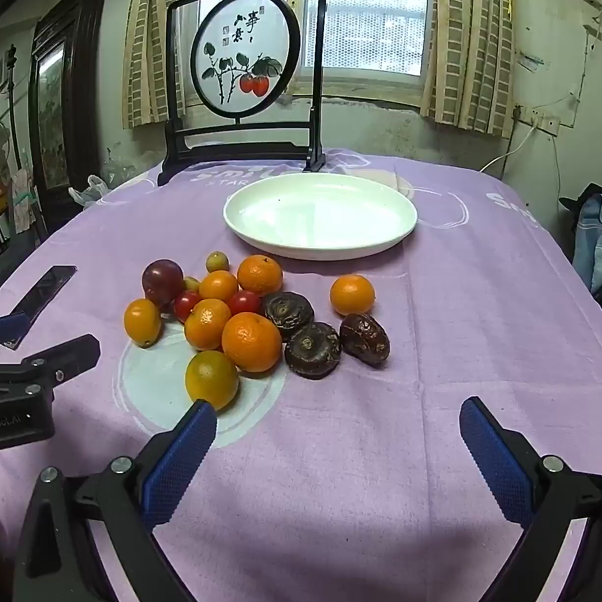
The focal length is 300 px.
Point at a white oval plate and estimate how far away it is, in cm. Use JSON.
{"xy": [303, 216], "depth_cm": 41.0}
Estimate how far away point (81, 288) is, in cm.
28.3
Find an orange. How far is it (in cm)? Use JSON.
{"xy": [252, 338], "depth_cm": 20.4}
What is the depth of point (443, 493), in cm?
15.8
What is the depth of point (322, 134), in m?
1.073
